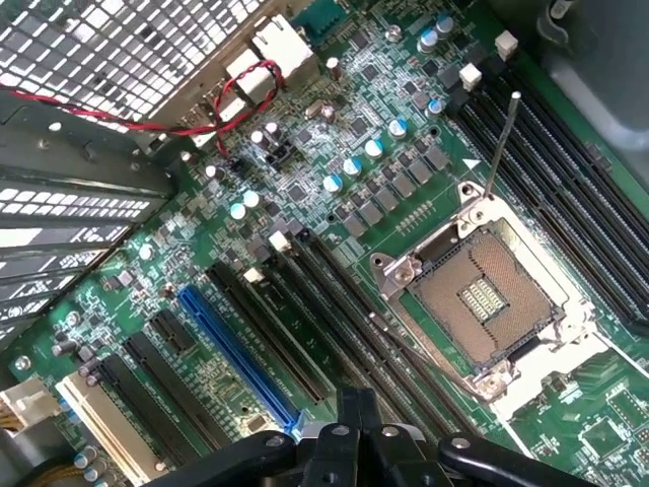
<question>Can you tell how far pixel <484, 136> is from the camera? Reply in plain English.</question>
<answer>It's about 190 mm away.</answer>
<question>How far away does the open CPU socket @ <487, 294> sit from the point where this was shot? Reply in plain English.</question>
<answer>200 mm.</answer>
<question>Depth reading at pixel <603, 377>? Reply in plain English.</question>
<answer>The depth is 197 mm.</answer>
